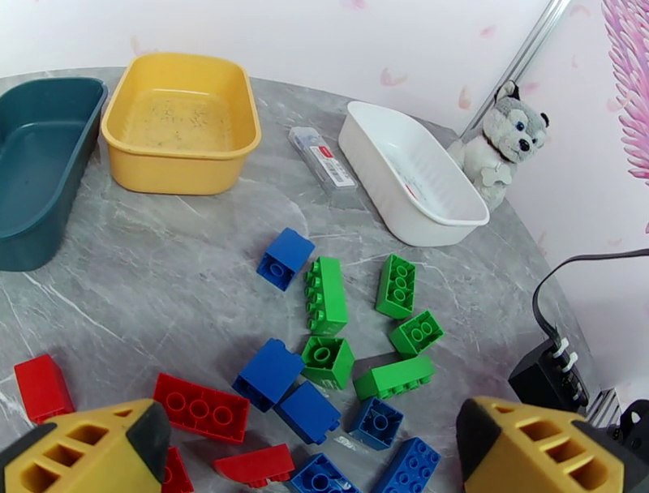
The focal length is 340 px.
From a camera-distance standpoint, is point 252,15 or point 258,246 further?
point 252,15

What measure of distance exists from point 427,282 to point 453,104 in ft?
1.845

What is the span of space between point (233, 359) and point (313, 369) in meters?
0.061

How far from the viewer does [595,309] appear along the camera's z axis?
51.6 centimetres

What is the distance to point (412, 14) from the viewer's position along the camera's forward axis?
504 mm

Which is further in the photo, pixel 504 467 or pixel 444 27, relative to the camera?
pixel 444 27

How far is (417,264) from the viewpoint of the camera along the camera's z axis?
39.6 centimetres

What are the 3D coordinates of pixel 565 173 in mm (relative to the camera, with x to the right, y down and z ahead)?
(554, -179, 580)

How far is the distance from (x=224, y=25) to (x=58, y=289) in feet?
1.544

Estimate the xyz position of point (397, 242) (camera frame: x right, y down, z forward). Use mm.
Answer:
(100, -14, 407)

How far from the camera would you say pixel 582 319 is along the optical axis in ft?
1.783

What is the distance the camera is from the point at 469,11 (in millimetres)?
507

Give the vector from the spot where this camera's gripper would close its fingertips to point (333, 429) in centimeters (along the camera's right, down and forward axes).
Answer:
(1.1, 8.2, 13.9)

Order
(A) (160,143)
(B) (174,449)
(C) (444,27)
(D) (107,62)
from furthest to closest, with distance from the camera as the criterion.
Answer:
1. (C) (444,27)
2. (D) (107,62)
3. (A) (160,143)
4. (B) (174,449)

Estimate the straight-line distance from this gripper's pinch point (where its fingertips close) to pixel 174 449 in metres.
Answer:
0.138

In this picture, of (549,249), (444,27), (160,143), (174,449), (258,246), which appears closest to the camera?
(174,449)

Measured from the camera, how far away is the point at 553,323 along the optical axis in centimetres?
45.4

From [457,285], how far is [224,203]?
29.6 centimetres

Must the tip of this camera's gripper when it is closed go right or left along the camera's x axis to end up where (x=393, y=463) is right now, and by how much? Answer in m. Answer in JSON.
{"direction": "right", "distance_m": 0.060}

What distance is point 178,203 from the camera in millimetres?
314

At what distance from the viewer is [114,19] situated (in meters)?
0.360

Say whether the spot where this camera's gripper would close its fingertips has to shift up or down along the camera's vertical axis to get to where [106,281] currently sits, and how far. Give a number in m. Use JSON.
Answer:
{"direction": "up", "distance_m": 0.026}

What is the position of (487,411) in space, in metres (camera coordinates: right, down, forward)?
(0.046, 0.042, 0.075)

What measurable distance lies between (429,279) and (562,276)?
46.3cm

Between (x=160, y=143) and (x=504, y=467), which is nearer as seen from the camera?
(x=504, y=467)

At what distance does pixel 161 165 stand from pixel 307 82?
421 millimetres

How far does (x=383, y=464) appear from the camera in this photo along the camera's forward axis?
0.231 m
